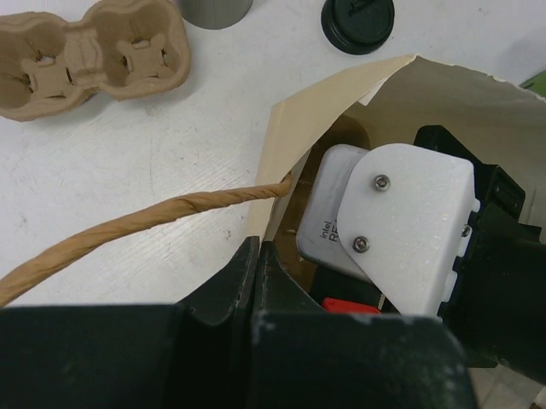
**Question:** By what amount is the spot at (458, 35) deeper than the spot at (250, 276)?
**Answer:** 33.7 cm

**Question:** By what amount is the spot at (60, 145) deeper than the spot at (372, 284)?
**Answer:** 28.7 cm

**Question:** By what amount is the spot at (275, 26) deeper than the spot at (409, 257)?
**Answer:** 31.7 cm

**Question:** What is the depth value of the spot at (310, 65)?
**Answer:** 41.8 cm

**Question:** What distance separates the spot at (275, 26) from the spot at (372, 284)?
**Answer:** 39.9 cm

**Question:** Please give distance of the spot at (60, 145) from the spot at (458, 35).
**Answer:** 51.9 cm

